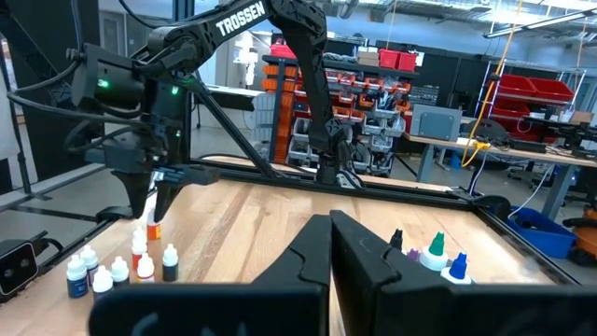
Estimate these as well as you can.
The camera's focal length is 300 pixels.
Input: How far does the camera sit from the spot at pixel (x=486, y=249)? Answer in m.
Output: 0.56 metres
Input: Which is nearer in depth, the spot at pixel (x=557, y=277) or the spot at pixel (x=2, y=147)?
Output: The spot at pixel (x=557, y=277)
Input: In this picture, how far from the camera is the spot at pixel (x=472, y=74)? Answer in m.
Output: 4.60 metres
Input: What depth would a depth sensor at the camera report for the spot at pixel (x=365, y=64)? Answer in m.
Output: 2.19 metres
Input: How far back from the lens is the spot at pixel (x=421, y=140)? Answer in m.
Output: 2.21 metres
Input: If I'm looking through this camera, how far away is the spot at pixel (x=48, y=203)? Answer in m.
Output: 2.13 metres
